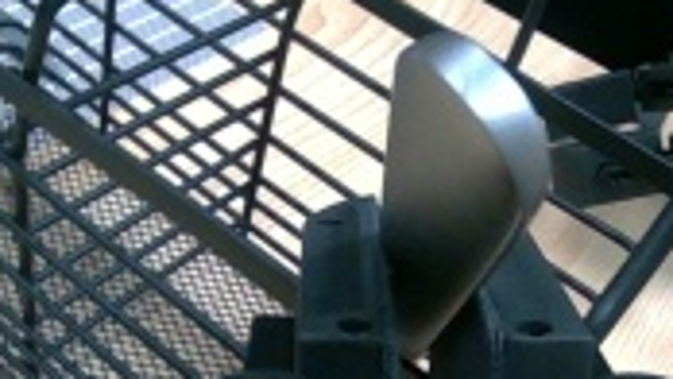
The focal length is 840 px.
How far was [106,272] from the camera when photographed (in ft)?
0.890

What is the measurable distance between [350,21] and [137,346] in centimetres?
22.7

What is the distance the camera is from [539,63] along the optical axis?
44.6 cm

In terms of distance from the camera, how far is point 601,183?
30.9 centimetres

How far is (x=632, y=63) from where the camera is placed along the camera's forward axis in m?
1.260

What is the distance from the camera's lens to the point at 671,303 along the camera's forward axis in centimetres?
32.9

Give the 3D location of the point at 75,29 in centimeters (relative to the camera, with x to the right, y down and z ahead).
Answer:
(-11.3, -6.9, 36.7)

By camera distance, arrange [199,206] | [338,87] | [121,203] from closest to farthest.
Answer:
[199,206]
[121,203]
[338,87]

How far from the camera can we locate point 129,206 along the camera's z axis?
0.297 meters

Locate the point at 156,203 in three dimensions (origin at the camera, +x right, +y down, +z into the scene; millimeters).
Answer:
(-27, 2, 127)

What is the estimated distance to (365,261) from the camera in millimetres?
94

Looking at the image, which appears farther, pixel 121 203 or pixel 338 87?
pixel 338 87

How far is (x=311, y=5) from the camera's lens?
43.1 centimetres

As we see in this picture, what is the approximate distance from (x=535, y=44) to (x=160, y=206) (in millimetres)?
370

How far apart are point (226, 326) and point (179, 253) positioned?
1.35 inches

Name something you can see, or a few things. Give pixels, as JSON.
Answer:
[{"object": "black wire basket", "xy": [32, 168]}, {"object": "silver utensil handle", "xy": [458, 156]}]

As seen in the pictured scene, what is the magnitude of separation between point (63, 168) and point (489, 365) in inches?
9.55

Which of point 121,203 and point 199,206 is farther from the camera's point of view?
point 121,203
